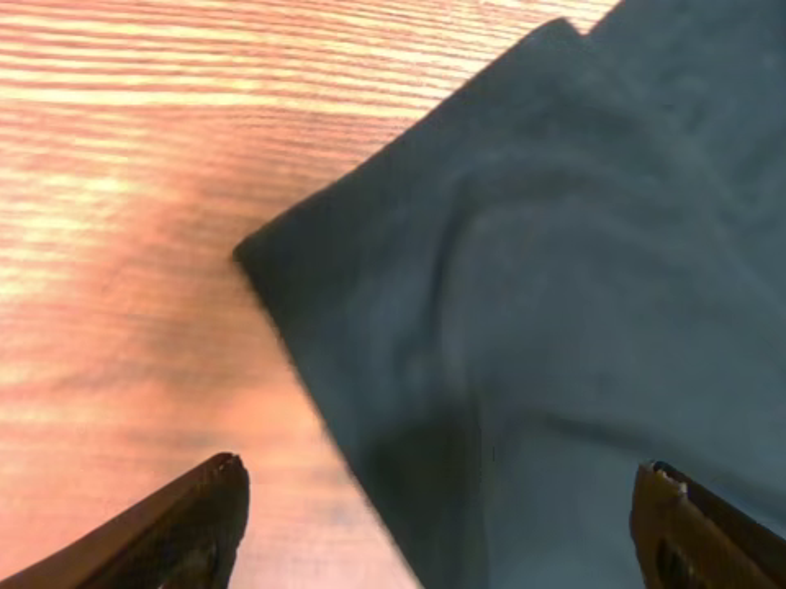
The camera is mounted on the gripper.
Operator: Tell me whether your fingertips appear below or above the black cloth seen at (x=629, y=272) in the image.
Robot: below
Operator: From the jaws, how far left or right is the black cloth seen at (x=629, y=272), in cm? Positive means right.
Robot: +6.1
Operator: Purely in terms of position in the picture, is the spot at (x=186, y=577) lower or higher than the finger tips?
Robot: lower
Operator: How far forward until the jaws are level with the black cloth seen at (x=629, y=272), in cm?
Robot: 8.8
